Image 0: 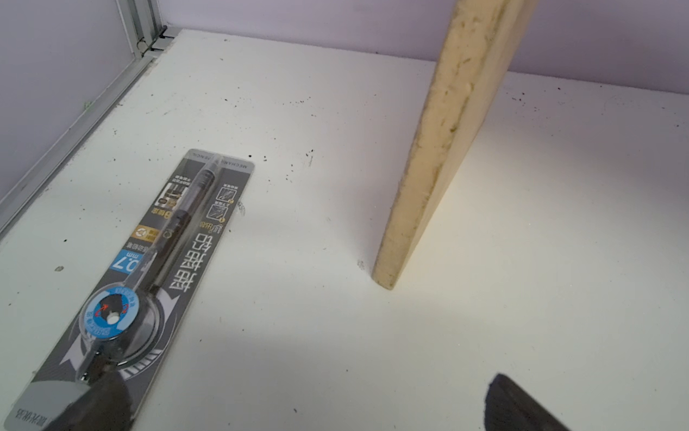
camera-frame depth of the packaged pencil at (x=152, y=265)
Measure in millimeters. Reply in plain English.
Roughly 215 millimeters from the viewpoint.

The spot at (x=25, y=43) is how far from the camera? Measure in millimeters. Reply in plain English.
The camera is 254 millimeters from the spot at (x=25, y=43).

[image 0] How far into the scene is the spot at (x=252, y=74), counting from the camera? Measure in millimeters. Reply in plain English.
About 363 millimeters from the camera.

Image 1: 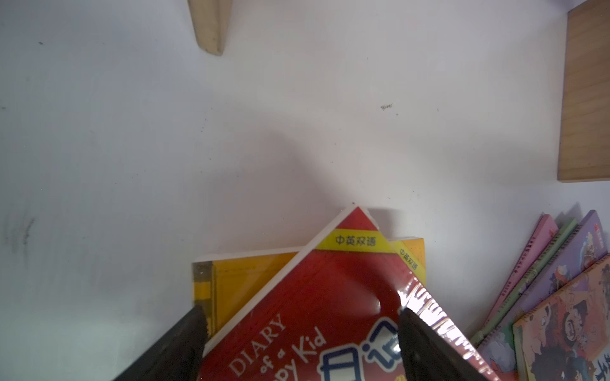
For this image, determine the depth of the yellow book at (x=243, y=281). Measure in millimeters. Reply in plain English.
108 millimeters from the camera.

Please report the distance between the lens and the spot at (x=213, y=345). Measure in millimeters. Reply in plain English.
93 millimeters, roughly.

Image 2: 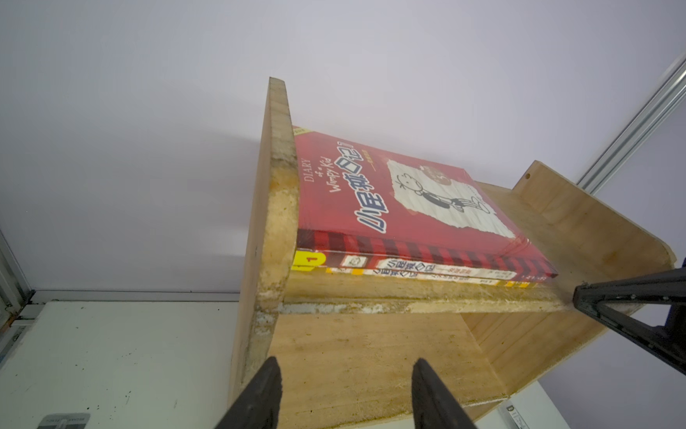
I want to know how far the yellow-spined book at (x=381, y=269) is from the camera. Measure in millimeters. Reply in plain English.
Roughly 162 millimeters from the viewpoint.

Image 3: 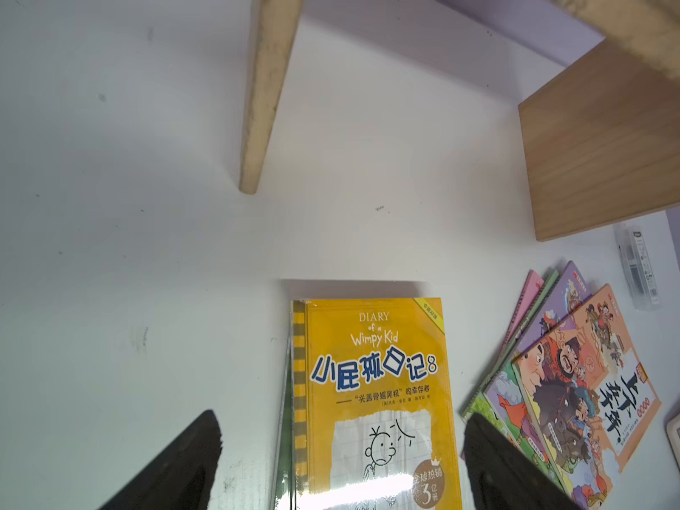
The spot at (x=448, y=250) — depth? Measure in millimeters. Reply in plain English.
It's about 330 millimeters away.

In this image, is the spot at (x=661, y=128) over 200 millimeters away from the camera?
Yes.

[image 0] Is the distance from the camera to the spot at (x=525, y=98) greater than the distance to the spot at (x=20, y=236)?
Yes.

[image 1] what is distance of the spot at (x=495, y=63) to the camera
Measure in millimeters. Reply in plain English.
The camera is 222 millimeters from the spot at (x=495, y=63).

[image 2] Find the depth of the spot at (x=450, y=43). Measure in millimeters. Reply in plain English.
It's about 428 millimeters away.

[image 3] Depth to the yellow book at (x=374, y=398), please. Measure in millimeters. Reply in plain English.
The yellow book at (x=374, y=398) sits about 226 millimeters away.

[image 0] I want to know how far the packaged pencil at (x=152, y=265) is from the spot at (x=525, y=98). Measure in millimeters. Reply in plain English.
About 371 millimeters, straight-line.

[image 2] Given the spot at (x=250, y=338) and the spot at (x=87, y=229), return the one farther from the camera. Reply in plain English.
The spot at (x=87, y=229) lies farther out.

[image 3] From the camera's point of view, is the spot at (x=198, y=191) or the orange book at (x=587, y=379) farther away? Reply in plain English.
That would be the orange book at (x=587, y=379).

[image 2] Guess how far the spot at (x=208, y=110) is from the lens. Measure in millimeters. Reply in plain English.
I'd estimate 406 millimeters.

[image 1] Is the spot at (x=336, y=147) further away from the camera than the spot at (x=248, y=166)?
Yes.

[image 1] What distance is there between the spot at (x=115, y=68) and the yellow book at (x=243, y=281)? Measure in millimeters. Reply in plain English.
approx 128 millimeters

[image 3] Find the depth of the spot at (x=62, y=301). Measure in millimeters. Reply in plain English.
I'd say 195 millimeters.

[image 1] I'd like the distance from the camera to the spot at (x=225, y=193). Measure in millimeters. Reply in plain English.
Somewhere near 130 millimeters.

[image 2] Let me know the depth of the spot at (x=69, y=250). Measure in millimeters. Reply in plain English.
Close to 476 millimeters.

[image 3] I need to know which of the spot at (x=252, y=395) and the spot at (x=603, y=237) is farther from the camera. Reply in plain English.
The spot at (x=603, y=237) lies farther out.

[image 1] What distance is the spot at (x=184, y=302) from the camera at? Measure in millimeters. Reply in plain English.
Its depth is about 123 millimeters.

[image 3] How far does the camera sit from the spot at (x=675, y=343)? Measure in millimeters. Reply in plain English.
It's roughly 466 millimeters from the lens.

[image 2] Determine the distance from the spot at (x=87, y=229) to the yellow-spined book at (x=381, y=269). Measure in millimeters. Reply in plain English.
That's roughly 560 millimeters.

